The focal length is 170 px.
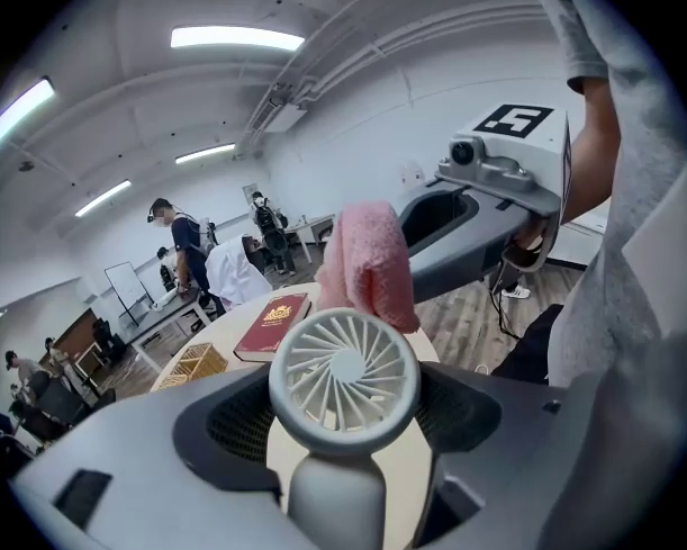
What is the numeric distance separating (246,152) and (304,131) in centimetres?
213.4

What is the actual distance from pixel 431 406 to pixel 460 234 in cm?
8.9

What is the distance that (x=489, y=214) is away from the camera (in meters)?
0.084

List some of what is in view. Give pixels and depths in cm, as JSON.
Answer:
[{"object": "small white fan", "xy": [343, 377], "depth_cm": 6.6}]

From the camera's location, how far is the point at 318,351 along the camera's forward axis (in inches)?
2.84

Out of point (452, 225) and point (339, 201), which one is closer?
point (452, 225)

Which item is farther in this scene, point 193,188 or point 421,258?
point 193,188

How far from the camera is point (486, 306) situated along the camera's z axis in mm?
1263

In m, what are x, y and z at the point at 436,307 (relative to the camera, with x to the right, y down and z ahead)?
(0.872, 0.300, 1.459)

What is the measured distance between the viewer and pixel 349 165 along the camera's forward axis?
108.72 inches

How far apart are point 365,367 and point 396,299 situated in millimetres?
33

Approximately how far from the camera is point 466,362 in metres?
0.929

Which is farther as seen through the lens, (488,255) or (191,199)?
(191,199)

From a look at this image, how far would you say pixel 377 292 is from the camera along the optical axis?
7.2 cm

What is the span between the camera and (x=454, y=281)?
8.9 centimetres

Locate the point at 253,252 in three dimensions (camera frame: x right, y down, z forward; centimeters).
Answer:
(-61.8, -15.9, 108.7)

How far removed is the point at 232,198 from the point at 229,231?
902 mm

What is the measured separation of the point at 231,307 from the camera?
1.045m
